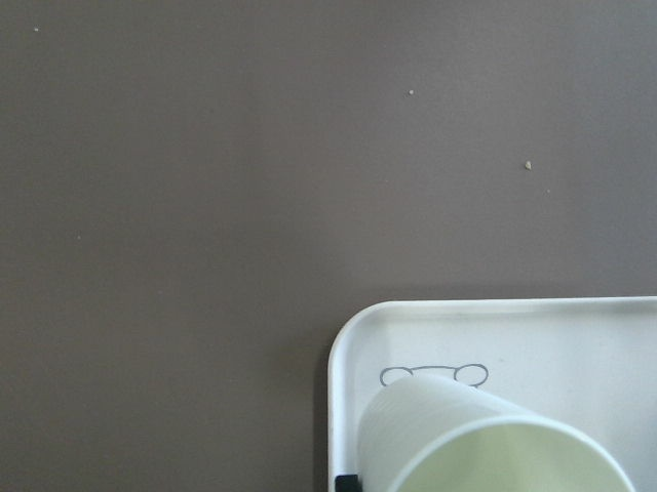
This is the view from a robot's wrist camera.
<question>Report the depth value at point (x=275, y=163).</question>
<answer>260 millimeters</answer>
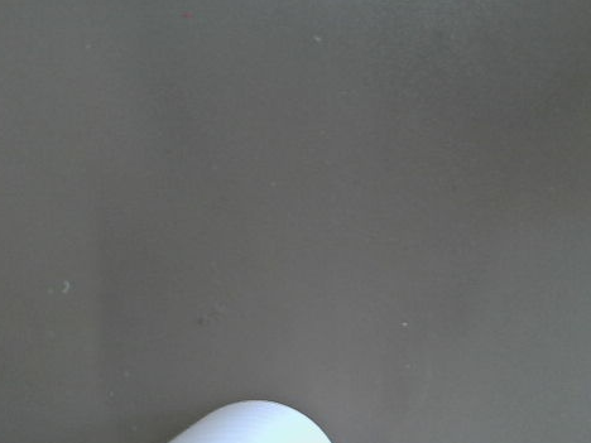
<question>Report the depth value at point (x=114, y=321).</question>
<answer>202 millimeters</answer>
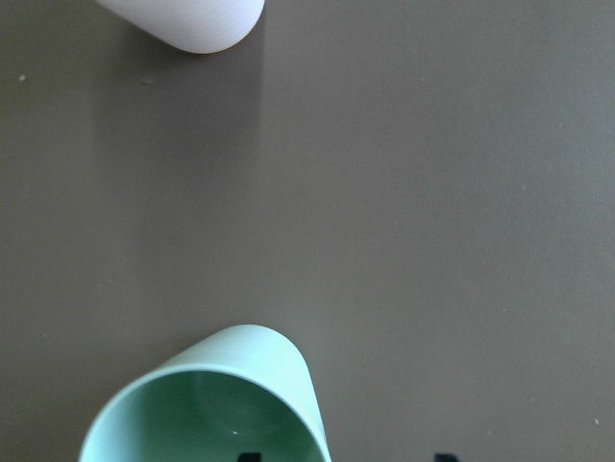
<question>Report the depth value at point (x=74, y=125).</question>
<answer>207 millimeters</answer>
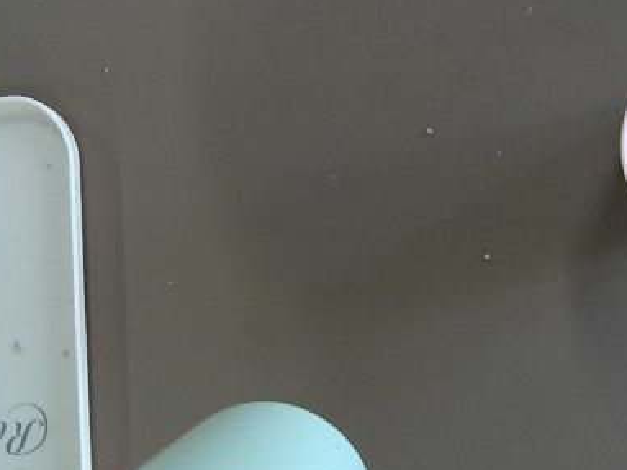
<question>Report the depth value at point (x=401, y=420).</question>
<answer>341 millimeters</answer>
